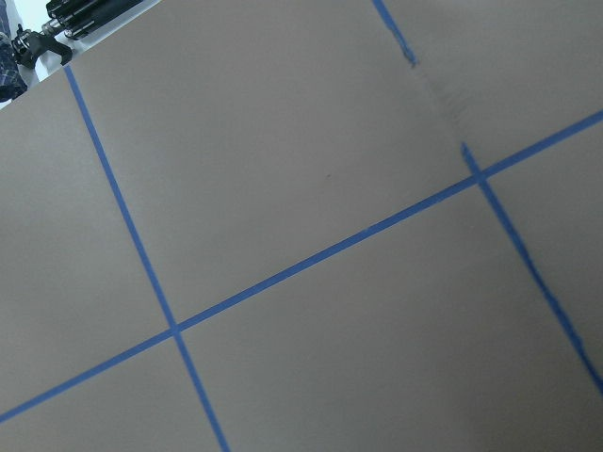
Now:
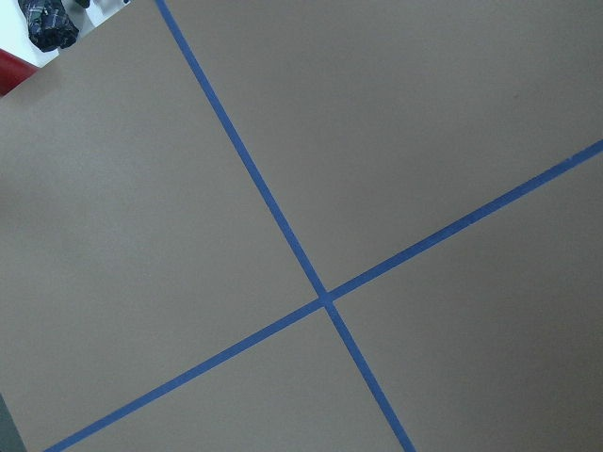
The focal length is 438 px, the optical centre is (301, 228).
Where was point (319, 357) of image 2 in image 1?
[166, 377]
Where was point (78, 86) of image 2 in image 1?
[7, 139]
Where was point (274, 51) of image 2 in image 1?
[153, 123]
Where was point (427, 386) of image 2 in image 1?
[245, 409]
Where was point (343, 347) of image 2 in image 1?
[185, 371]
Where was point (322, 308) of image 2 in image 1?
[172, 337]
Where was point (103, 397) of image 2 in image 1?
[3, 396]
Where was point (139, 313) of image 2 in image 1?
[36, 329]
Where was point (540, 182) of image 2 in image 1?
[343, 246]
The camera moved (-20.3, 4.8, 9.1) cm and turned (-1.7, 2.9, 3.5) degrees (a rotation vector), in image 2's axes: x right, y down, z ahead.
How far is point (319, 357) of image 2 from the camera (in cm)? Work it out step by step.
In image 1: (166, 377)
Lens distortion: small
Corrected for the turn = (166, 377) rotated by (1.7, -2.9, -3.5) degrees = (152, 374)
Disparity in x = 152 − 319 = -167 px
Pixels from centre = 152 − 301 = -149 px
Depth = (focal length × move right − pixels from centre × move ahead) ÷ disparity = (438 × (-20.3) − (-149) × 9.1) ÷ (-167) = (-8891.4 − (-1355.9)) ÷ (-167) = -7535.5 ÷ (-167) = 45.1 cm
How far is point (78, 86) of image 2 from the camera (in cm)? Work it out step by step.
In image 1: (7, 139)
Lens distortion: small
Corrected for the turn = (7, 139) rotated by (1.7, -2.9, -3.5) degrees = (-34, 141)
Disparity in x = -34 − 78 = -112 px
Pixels from centre = -34 − 301 = -335 px
Depth = (focal length × move right − pixels from centre × move ahead) ÷ disparity = (438 × (-20.3) − (-335) × 9.1) ÷ (-112) = (-8891.4 − (-3048.5)) ÷ (-112) = -5842.9 ÷ (-112) = 52.2 cm
